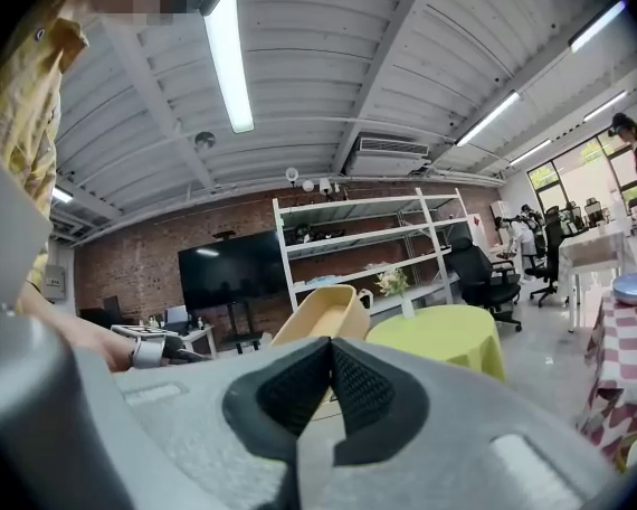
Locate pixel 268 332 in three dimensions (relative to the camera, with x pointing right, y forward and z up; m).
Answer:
(-0.722, 2.275, -1.115)

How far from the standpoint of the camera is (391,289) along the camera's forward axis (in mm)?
928

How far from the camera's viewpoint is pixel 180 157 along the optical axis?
6.116 feet

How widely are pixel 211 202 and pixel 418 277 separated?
3744mm

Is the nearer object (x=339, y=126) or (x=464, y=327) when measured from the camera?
(x=464, y=327)

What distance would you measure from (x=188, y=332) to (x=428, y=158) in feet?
16.30

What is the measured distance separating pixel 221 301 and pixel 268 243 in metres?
0.89

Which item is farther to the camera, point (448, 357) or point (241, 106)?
point (241, 106)

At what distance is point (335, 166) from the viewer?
2730 millimetres

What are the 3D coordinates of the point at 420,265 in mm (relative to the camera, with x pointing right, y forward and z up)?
(1873, 2807, -194)

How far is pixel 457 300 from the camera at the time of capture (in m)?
2.35

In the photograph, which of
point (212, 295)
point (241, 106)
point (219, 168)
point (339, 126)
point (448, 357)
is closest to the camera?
point (448, 357)

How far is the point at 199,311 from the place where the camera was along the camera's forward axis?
2.11 metres

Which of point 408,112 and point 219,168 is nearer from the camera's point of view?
point 408,112

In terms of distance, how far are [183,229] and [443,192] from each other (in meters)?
5.34

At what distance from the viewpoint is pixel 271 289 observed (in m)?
1.91

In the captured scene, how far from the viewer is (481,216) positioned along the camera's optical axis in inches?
138.39

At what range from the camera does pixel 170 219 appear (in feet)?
7.64

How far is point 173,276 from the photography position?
7.152 feet

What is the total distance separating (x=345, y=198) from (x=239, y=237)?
57.58 inches

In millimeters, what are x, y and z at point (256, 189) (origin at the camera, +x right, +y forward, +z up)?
(-1002, 2562, 1050)

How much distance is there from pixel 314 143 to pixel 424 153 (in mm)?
1887

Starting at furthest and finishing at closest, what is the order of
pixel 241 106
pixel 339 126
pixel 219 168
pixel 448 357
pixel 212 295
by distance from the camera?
pixel 219 168, pixel 339 126, pixel 212 295, pixel 241 106, pixel 448 357
